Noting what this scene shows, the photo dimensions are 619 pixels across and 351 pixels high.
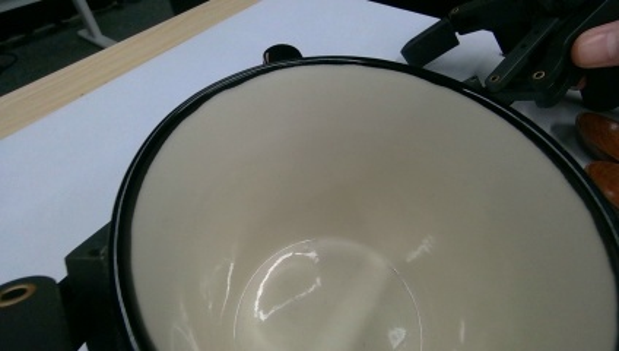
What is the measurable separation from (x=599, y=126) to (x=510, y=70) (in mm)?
86

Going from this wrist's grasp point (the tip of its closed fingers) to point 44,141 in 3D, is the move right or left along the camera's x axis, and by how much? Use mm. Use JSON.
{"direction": "left", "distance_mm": 180}

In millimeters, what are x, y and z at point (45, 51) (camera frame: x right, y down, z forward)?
(-1271, -596, 1516)

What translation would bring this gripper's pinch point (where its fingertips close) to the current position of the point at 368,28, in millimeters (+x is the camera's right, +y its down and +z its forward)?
(49, -154, 201)

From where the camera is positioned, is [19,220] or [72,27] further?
[72,27]

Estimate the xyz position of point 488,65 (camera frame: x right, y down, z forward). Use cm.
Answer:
(15.4, -9.5, 27.1)

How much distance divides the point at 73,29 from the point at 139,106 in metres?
1.96

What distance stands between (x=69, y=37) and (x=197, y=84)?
188.8 cm

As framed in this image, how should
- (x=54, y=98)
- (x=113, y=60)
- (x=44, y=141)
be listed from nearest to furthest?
1. (x=44, y=141)
2. (x=54, y=98)
3. (x=113, y=60)

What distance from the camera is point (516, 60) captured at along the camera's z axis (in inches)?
6.68

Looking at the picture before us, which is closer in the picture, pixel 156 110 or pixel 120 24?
pixel 156 110

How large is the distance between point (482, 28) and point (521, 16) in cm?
2.5

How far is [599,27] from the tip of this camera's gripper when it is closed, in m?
0.16

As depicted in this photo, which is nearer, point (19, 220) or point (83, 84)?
point (19, 220)

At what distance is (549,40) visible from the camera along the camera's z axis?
6.63 inches

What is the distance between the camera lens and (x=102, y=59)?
0.31 meters

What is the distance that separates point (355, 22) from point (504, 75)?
191mm

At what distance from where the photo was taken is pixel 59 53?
1505mm

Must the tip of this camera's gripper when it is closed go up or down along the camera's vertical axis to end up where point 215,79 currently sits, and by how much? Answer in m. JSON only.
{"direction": "up", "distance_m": 0.083}

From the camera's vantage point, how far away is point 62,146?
0.20 meters

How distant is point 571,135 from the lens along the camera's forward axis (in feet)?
0.70

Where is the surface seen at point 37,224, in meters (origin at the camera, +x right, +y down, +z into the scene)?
(-0.140, 0.025, 0.162)

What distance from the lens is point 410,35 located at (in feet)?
1.00

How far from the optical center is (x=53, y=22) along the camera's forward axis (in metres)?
1.67

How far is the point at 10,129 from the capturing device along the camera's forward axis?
0.24 metres

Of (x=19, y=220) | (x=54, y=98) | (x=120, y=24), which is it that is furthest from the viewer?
(x=120, y=24)

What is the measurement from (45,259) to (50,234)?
0.01 m
